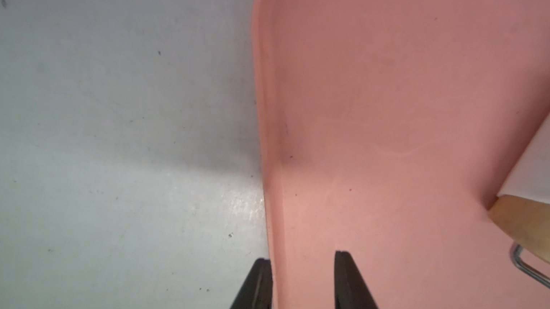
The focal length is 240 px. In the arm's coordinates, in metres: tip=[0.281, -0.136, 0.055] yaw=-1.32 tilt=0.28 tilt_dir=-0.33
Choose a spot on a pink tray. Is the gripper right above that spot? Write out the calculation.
Pink tray: pixel (425, 40)
Going straight down, the gripper lands at: (274, 211)
Offset right in the image ≈ 0.076 m
Offset up in the image ≈ 0.082 m
Image right, in the arm's axes = (cos(yaw), sin(yaw)) = (cos(-1.32), sin(-1.32)) = (0.248, -0.969)
Image up, in the arm's axes = (-sin(yaw), cos(yaw)) = (0.969, 0.248)
Move = offset right × image right + offset up × image up = 0.076 × (0.248, -0.969) + 0.082 × (0.969, 0.248) = (0.098, -0.053) m
New position = tip + move = (0.281, -0.136) + (0.098, -0.053) = (0.379, -0.189) m
Length of the move = √(0.098² + (-0.053)²) = 0.111 m
Lined up (within 0.02 m)? 0.111 ≥ 0.02, so no
